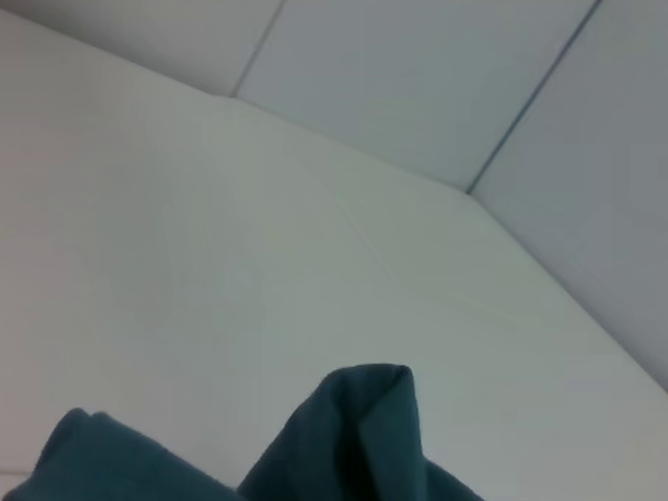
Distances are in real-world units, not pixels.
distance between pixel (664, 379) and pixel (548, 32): 45 centimetres
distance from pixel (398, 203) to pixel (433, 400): 41 centimetres
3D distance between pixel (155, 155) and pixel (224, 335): 24 centimetres
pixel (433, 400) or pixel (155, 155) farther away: pixel (155, 155)
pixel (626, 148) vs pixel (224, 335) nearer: pixel (224, 335)
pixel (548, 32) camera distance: 113 centimetres
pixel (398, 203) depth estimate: 100 centimetres
